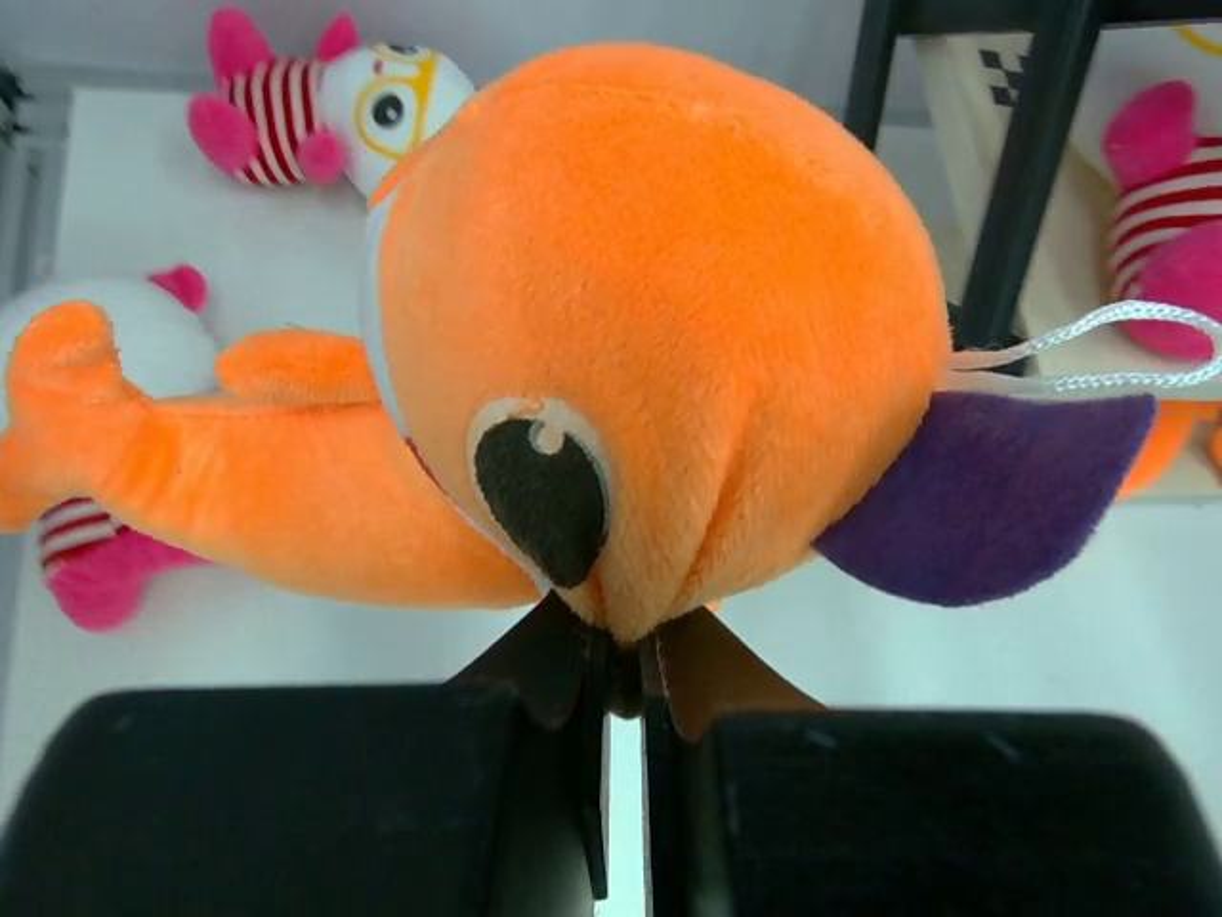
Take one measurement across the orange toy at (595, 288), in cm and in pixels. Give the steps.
Physical size ~ 6.6 cm
Endpoints: (551, 587), (631, 47)
Size in pixels = sqrt((631 - 551)**2 + (587 - 47)**2) = 546 px
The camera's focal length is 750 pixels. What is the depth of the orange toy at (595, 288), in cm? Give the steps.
Depth = focal length * physical size / size in pixels = 750 * 6.6 / 546 = 9.1 cm
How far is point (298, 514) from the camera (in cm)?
12.1
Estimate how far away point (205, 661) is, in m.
0.429
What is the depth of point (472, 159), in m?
0.087
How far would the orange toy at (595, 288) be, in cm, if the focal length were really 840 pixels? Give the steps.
Depth = focal length * physical size / size in pixels = 840 * 6.6 / 546 = 10.2 cm
